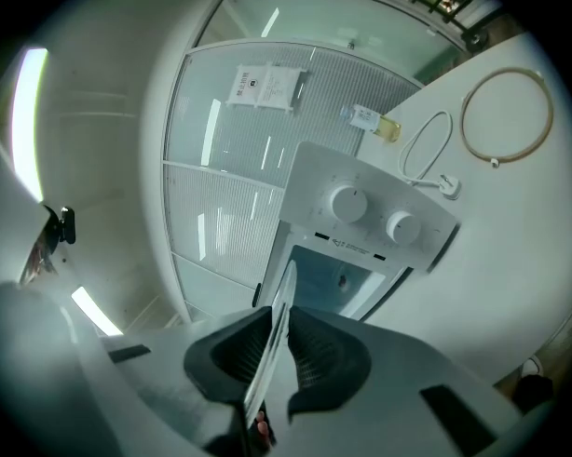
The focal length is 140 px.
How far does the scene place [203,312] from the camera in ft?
6.25

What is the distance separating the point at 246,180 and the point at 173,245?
1280 millimetres

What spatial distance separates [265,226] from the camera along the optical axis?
42.71 inches

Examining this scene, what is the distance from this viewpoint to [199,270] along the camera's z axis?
4.837 feet

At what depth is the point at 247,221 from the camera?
1.10 metres

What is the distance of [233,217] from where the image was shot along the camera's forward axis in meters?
1.11

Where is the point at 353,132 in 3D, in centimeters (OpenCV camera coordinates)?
(41.1, -59.1, 72.9)

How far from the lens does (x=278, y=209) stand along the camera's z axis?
3.326ft

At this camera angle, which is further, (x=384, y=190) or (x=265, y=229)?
(x=265, y=229)

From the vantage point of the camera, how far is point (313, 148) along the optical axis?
135 mm

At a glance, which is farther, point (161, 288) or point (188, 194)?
point (161, 288)

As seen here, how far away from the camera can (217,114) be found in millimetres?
816

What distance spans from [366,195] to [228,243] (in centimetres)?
125.5

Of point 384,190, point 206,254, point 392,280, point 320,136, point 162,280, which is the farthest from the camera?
point 162,280

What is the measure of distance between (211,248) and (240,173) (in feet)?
2.66

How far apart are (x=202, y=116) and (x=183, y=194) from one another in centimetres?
69.5

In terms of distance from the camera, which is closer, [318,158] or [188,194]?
[318,158]

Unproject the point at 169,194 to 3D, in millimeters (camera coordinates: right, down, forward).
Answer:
(-1171, -364, 1157)

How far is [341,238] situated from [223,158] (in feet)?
3.55

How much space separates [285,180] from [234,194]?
41.5 centimetres

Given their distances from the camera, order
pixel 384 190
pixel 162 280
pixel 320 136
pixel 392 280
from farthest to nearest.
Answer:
1. pixel 162 280
2. pixel 320 136
3. pixel 392 280
4. pixel 384 190

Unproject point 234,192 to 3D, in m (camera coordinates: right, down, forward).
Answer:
(-0.393, -0.281, 1.024)

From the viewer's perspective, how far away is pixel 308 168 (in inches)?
5.66
